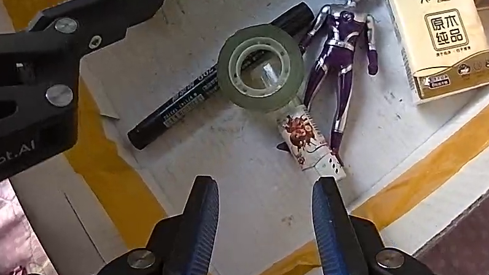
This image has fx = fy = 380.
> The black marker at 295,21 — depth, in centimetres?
22.3 cm.
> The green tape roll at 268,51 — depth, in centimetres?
20.1 cm.
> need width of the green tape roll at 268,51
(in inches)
1.8 in.
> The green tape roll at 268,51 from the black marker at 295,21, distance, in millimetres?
34 mm.
